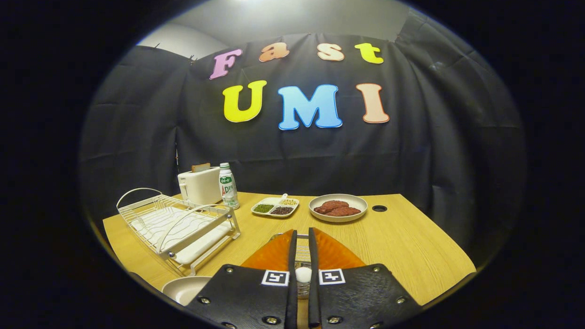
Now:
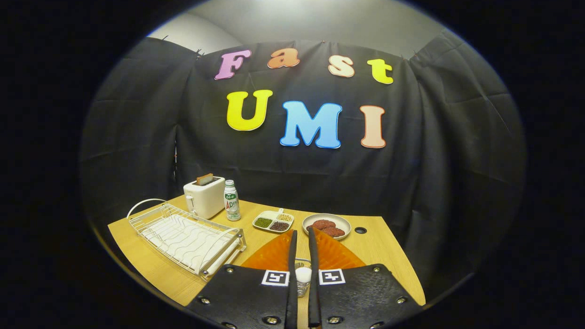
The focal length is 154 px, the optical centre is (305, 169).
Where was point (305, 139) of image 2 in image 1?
[305, 121]
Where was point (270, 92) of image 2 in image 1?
[264, 82]
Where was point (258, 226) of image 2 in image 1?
[258, 212]
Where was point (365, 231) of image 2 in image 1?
[384, 209]
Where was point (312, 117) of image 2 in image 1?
[309, 99]
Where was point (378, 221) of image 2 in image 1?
[397, 198]
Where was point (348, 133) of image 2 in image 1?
[348, 111]
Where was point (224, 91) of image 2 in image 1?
[219, 88]
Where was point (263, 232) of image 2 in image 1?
[263, 218]
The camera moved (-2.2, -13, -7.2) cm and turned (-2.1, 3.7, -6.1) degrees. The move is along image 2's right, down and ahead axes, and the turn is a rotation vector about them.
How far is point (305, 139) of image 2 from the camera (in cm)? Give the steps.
Same point in image 1: (305, 121)
Lens distortion: too large to triangulate
Estimated depth ≈ 86.5 cm
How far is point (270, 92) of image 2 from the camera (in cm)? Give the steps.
Same point in image 1: (264, 82)
Lens distortion: too large to triangulate
Estimated depth ≈ 82.2 cm
